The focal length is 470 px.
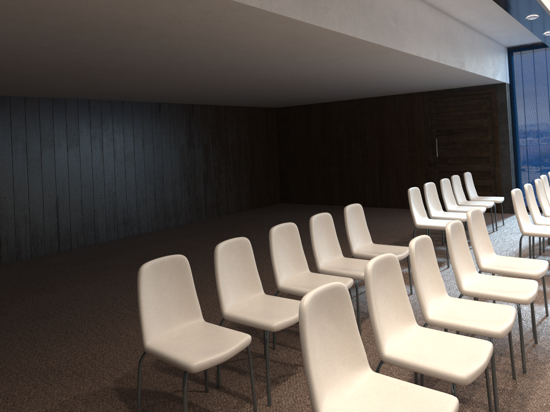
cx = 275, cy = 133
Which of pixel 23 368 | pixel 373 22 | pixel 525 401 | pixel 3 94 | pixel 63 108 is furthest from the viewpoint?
pixel 63 108

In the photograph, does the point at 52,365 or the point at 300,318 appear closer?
the point at 300,318

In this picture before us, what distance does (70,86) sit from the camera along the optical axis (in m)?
6.31

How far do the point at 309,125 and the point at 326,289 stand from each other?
947 centimetres

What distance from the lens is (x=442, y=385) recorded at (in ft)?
9.54

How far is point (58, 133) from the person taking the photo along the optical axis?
7.59 meters

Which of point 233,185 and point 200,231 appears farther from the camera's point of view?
point 233,185

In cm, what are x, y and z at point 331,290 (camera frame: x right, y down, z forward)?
(26, 72, 215)

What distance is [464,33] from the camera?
6.89m

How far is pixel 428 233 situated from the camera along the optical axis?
20.5 ft

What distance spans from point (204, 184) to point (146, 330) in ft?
24.4

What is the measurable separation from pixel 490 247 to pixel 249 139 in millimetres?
7625

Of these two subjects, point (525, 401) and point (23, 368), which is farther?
point (23, 368)

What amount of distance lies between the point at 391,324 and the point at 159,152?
23.7 feet

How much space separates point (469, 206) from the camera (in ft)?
23.3

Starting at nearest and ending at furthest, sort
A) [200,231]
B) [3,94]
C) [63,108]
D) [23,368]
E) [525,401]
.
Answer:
1. [525,401]
2. [23,368]
3. [3,94]
4. [63,108]
5. [200,231]

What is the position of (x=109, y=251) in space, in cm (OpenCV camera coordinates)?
(-256, 184, 730)

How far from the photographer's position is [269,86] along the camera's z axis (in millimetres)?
7458

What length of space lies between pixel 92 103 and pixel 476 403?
23.6ft

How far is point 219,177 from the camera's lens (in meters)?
10.4

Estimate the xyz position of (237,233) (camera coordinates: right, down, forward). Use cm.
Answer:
(-67, 176, 831)

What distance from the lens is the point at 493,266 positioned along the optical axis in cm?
376

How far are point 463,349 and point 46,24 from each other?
3.27 metres
